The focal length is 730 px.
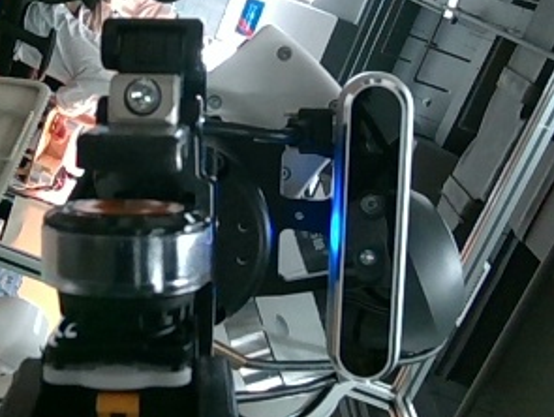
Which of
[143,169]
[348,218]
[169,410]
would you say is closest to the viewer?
[169,410]

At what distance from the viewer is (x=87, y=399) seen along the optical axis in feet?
0.451

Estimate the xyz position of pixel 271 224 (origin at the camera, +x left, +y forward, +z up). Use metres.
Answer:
(0.003, 0.300, -0.006)

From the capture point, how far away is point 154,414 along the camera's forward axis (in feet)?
0.450

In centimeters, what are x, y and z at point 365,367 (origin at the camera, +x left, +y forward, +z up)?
(-3.0, 27.5, -5.6)

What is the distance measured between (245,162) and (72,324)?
0.162 meters

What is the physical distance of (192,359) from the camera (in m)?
0.141

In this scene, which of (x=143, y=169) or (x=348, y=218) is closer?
(x=143, y=169)

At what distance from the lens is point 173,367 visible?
0.137m

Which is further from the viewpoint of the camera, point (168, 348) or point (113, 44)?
point (113, 44)

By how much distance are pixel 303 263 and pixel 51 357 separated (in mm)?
188

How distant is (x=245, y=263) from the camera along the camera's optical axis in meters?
0.291

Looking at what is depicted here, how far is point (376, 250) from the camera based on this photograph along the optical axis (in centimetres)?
26.8

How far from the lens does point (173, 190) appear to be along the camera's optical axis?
16.1 centimetres

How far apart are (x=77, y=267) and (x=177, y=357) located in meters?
0.025

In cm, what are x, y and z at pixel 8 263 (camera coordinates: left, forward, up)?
(58.3, 154.2, -12.3)

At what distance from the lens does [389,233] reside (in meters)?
0.268

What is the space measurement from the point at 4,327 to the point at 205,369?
80.5 cm

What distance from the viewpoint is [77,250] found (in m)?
0.134

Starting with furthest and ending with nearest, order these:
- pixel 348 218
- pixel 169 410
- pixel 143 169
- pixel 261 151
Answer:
1. pixel 261 151
2. pixel 348 218
3. pixel 143 169
4. pixel 169 410

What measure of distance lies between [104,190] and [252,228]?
13.4 centimetres
